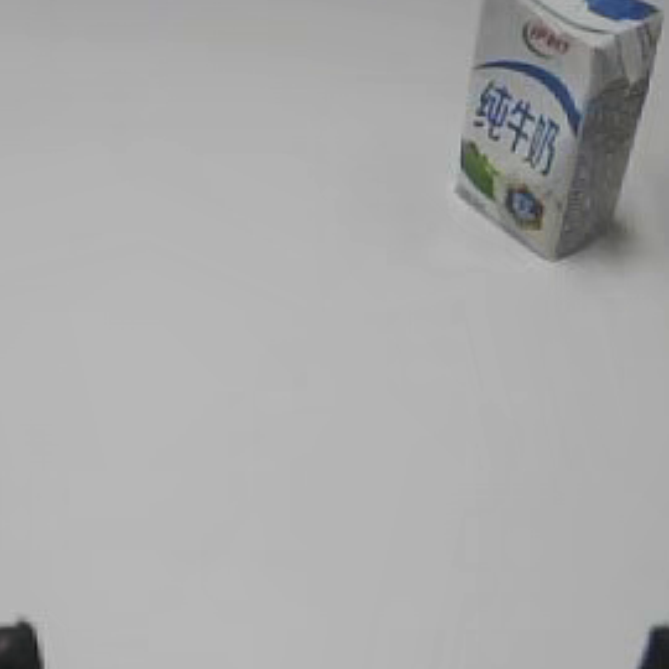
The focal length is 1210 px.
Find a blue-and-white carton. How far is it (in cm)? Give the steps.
Position in the image: (563, 60)
Opposite edges: (469, 87), (636, 123)
Apparent span = √((636 − 469)² + (123 − 87)²) = 171 px
Real span ≈ 7.2 cm
Distance = focal length × real span ÷ apparent span = 1210 × 7.2 ÷ 171 = 50.9 cm
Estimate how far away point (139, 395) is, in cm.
47.0
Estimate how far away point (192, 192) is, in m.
0.554
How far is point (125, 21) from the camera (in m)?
0.652
